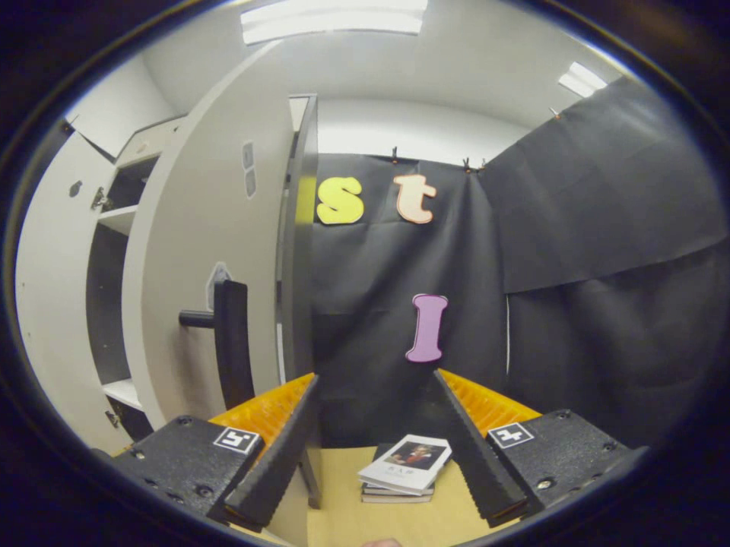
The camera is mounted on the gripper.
Does the point at (x=454, y=295) fall at a range of less than 0.41 m from the camera? No.
Is the point at (x=287, y=229) further back in the scene than the point at (x=422, y=317)? No.
need distance the point at (x=322, y=167) to the point at (x=422, y=317) About 0.852 m.
What distance separates the point at (x=322, y=167) from the camera? About 1.005 m.
Which is the far one, the point at (x=566, y=251) or the point at (x=531, y=326)? The point at (x=531, y=326).
Does the point at (x=391, y=234) fall at a range of less than 2 m from the camera? Yes.
